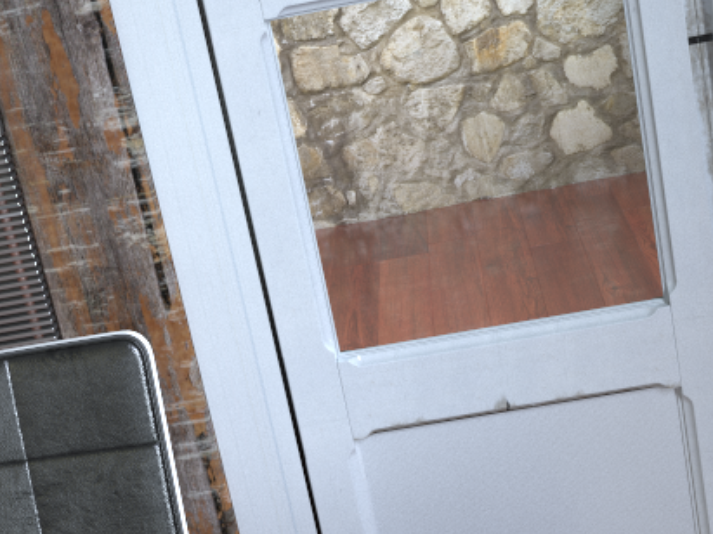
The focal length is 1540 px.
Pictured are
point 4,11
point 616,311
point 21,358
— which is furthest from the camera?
point 616,311

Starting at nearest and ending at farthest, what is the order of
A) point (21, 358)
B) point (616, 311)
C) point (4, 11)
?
point (21, 358) → point (4, 11) → point (616, 311)

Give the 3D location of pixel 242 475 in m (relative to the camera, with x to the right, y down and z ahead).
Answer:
(-0.14, 0.26, 1.90)

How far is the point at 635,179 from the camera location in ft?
5.84

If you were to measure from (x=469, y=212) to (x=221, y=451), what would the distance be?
0.43m

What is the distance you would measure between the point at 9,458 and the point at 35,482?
36 millimetres

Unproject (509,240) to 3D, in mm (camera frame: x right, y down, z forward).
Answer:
(179, -32, 1805)

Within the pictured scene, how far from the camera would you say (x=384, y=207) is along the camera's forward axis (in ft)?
5.89

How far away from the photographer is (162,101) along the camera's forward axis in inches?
68.8

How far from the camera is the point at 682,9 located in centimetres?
170

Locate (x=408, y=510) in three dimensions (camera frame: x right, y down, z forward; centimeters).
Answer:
(7, 31, 193)

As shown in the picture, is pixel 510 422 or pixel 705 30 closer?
pixel 705 30

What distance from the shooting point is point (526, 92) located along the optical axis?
1748 mm

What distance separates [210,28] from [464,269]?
409 millimetres

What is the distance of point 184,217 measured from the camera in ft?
5.88

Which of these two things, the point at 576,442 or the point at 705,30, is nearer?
the point at 705,30

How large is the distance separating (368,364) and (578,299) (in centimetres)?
26

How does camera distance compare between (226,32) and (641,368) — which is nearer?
(226,32)

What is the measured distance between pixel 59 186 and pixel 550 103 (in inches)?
22.5

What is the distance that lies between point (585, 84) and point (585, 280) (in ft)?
0.77

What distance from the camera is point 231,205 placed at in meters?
1.79

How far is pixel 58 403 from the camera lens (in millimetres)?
1521

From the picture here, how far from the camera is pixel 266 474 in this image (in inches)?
74.7
